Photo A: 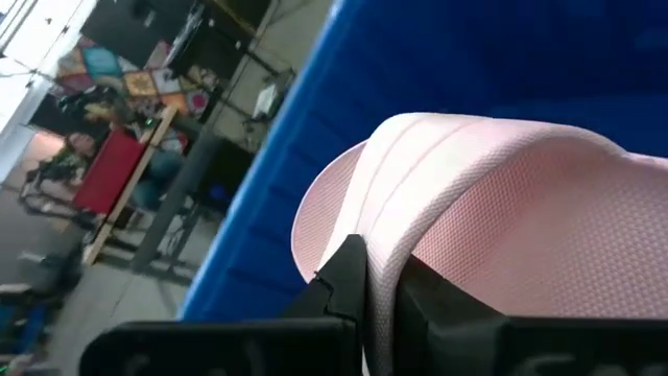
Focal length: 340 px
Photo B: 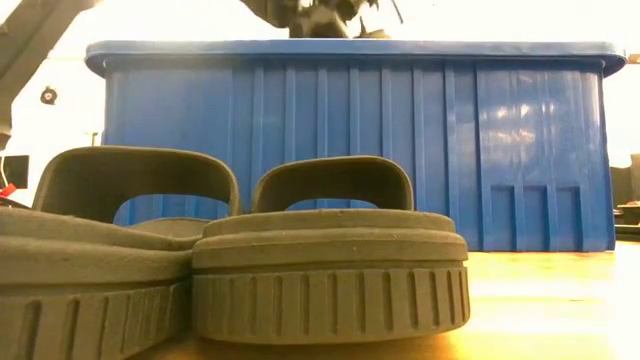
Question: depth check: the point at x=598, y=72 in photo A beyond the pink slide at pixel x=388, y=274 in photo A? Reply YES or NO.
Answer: YES

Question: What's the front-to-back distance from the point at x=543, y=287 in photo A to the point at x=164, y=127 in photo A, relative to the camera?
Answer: 244.7 cm

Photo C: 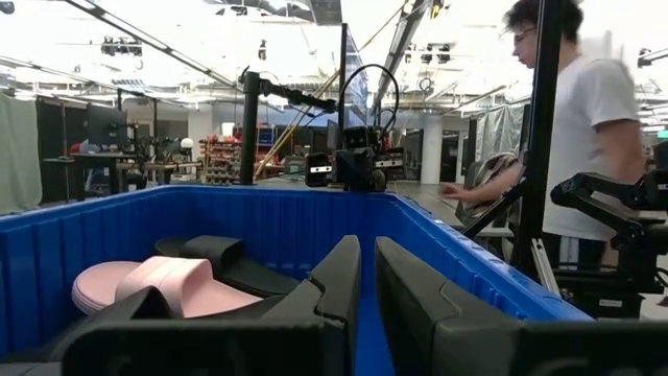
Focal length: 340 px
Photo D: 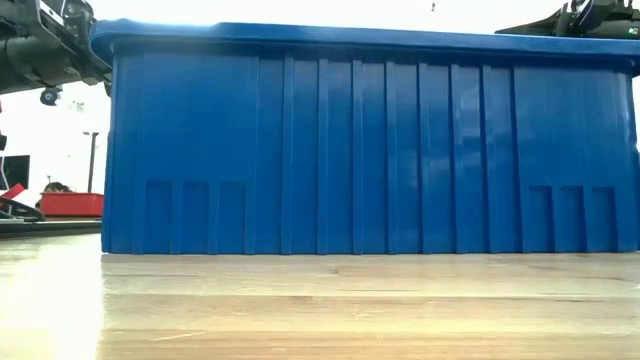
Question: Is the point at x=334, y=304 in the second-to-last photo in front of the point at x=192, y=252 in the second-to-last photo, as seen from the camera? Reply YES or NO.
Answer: YES

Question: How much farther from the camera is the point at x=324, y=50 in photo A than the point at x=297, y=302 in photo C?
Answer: 18.7 cm

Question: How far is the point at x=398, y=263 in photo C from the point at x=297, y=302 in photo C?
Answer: 3.0 cm

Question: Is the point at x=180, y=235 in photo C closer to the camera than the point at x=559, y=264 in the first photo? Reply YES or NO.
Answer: NO

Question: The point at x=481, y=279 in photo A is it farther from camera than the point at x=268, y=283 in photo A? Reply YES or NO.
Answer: NO

